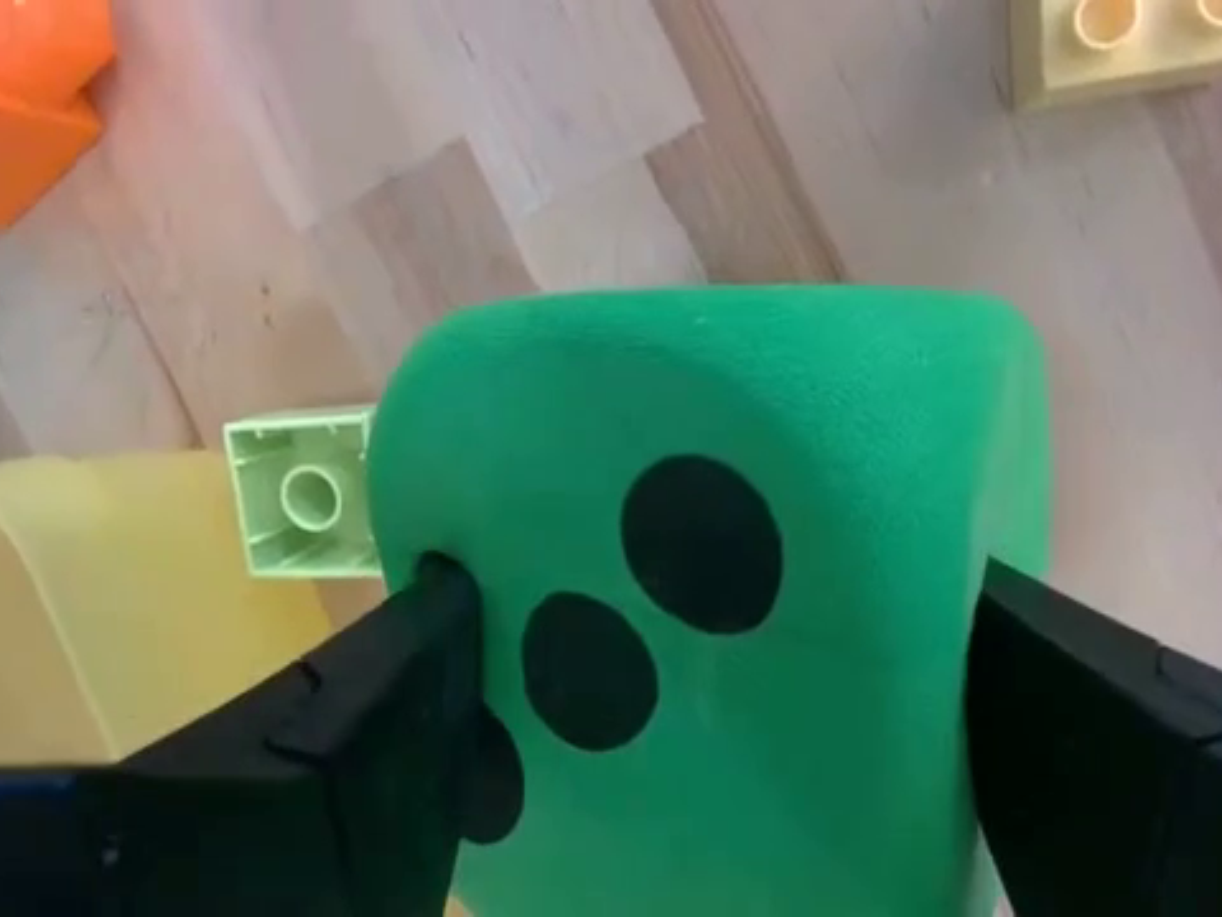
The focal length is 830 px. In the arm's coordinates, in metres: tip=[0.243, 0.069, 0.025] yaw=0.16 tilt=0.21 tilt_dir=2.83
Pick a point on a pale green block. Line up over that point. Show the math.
Pale green block: pixel (299, 447)
Spot straight below the gripper: (721, 597)
Gap right in the picture ≈ -0.074 m
Gap up in the picture ≈ 0.011 m
Picture right, in the arm's axes = (cos(yaw), sin(yaw)) = (cos(0.16), sin(0.16)) = (0.987, 0.159)
Picture up, in the arm's axes = (-sin(yaw), cos(yaw)) = (-0.159, 0.987)
Move = gap right × picture right + gap up × picture up = -0.074 × (0.987, 0.159) + 0.011 × (-0.159, 0.987) = (-0.075, -0.001) m
New position = tip + move = (0.243, 0.069) + (-0.075, -0.001) = (0.168, 0.068) m
Length of the move = √((-0.075)² + (-0.001)²) = 0.075 m
Already lined up (within 0.02 m)? 0.075 ≥ 0.02, so no
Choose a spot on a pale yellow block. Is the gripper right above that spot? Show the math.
Pale yellow block: pixel (1095, 49)
Spot straight below the gripper: (721, 597)
Gap right in the picture ≈ 0.047 m
Gap up in the picture ≈ 0.070 m
Picture right, in the arm's axes = (cos(yaw), sin(yaw)) = (cos(0.16), sin(0.16)) = (0.987, 0.159)
Picture up, in the arm's axes = (-sin(yaw), cos(yaw)) = (-0.159, 0.987)
Move = gap right × picture right + gap up × picture up = 0.047 × (0.987, 0.159) + 0.070 × (-0.159, 0.987) = (0.035, 0.077) m
New position = tip + move = (0.243, 0.069) + (0.035, 0.077) = (0.278, 0.146) m
Length of the move = √(0.035² + 0.077²) = 0.085 m
Lined up (within 0.02 m)? 0.085 ≥ 0.02, so no
